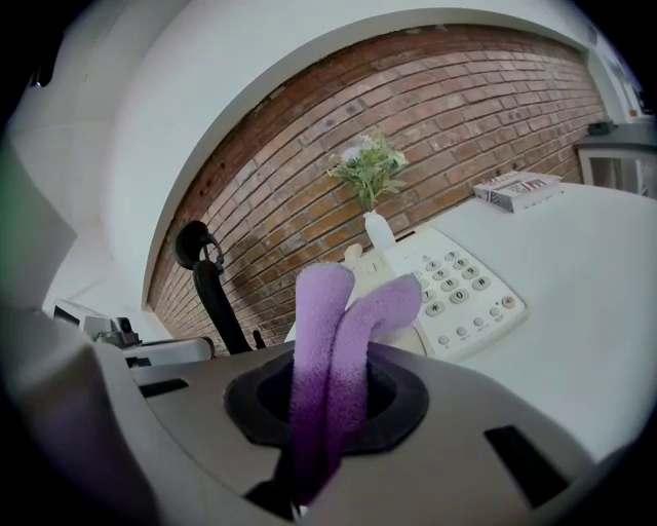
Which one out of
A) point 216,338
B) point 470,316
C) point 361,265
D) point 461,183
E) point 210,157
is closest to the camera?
point 470,316

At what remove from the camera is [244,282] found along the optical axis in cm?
73.1

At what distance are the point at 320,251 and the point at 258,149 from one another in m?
0.469

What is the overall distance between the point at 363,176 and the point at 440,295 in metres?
0.339

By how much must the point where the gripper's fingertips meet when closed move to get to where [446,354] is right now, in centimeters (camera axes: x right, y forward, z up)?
(11.2, 0.3, -3.2)

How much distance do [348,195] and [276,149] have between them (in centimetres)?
31.9

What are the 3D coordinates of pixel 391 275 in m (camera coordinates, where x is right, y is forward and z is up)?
(0.087, 0.212, -0.020)

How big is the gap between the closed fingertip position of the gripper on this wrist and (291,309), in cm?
67.7

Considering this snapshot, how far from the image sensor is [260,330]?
2.795ft

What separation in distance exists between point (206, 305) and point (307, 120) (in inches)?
24.98

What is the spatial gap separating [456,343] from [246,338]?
116.3 cm

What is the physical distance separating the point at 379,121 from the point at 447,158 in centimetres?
25.3

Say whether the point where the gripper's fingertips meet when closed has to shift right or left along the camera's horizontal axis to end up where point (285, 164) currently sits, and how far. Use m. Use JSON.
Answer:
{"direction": "left", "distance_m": 0.155}

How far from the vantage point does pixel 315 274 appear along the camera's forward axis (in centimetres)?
9.6

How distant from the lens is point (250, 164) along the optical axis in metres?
0.513

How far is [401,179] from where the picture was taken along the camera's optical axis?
0.443 meters

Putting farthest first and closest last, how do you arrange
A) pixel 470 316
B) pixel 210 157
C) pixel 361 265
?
1. pixel 210 157
2. pixel 361 265
3. pixel 470 316

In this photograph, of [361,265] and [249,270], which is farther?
[249,270]

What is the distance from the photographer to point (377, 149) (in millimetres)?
317

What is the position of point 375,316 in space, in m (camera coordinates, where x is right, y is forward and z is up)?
(0.022, 0.073, -0.028)

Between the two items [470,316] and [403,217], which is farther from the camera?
[403,217]

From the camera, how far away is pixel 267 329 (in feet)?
2.730

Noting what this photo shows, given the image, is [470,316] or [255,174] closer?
[470,316]

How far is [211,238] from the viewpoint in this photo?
0.501m

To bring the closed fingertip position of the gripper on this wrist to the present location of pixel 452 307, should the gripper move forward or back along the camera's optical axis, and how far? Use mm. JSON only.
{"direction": "forward", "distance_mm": 24}

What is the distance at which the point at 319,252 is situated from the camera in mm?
590

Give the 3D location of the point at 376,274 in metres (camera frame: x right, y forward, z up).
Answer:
(0.071, 0.235, -0.020)
